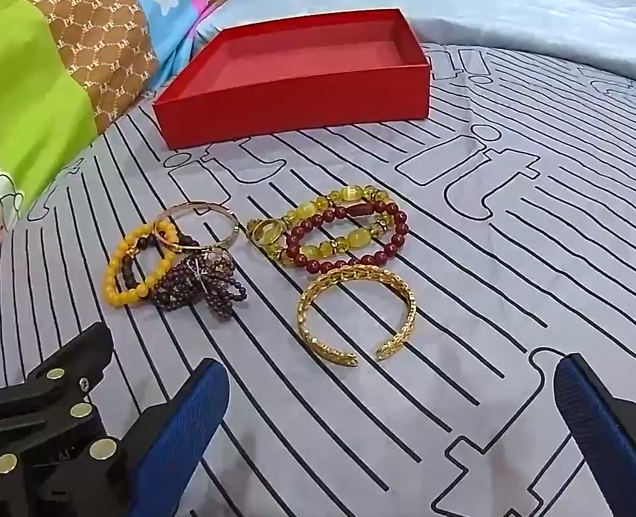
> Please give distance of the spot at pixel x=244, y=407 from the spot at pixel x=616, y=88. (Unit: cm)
49.6 cm
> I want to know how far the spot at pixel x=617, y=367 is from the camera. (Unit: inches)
6.0 in
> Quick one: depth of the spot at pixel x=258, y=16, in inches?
21.3 in
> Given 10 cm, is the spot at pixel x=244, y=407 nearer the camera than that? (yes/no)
no
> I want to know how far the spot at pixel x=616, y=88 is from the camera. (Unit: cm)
34.9 cm
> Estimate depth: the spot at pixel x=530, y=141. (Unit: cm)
28.4 cm
